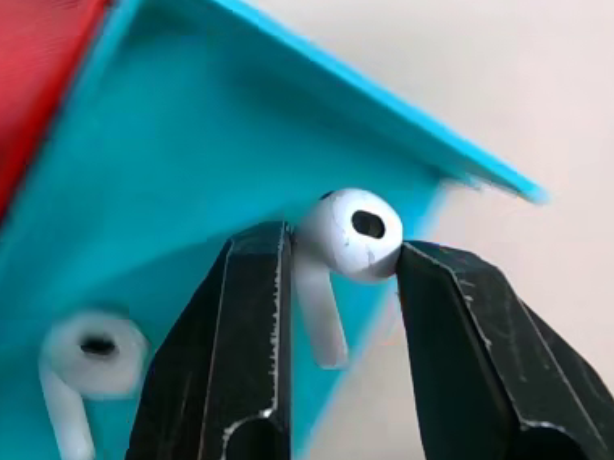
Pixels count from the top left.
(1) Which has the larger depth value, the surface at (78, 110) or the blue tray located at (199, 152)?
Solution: the blue tray located at (199, 152)
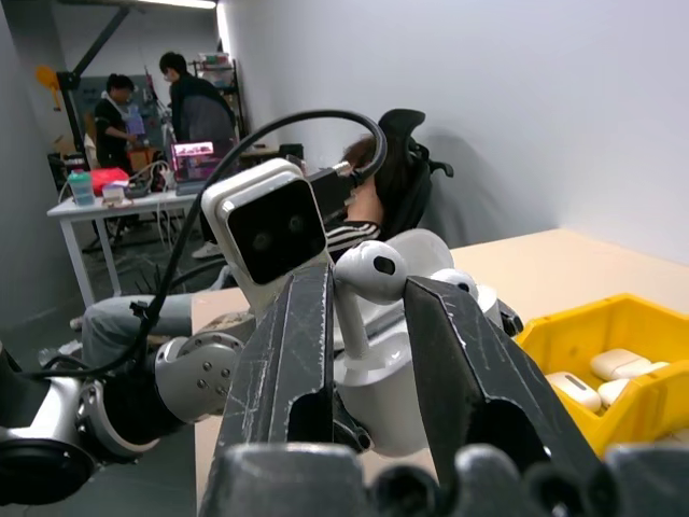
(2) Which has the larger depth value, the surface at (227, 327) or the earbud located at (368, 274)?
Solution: the surface at (227, 327)
